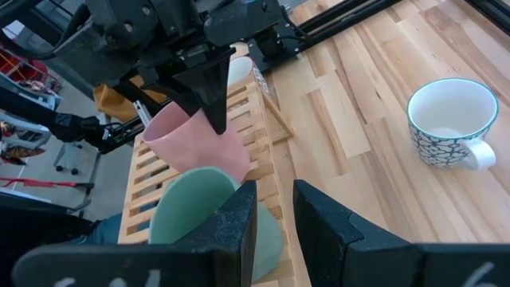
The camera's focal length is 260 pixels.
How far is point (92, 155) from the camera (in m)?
2.46
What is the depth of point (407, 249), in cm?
4.0
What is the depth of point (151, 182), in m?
0.39
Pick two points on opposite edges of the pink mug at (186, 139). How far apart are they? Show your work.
Real size ≈ 11.6 cm
Endpoints: (145, 129), (248, 154)
Apparent size = √((248 - 145)² + (154 - 129)²) = 106 px
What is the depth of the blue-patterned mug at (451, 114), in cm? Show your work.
Real size ≈ 11.5 cm
Endpoints: (449, 167), (454, 78)
Apparent size = √((454 - 449)² + (167 - 78)²) = 89 px
Distance = focal length × real size / apparent size = 260 × 11.5 / 89 = 33.6 cm
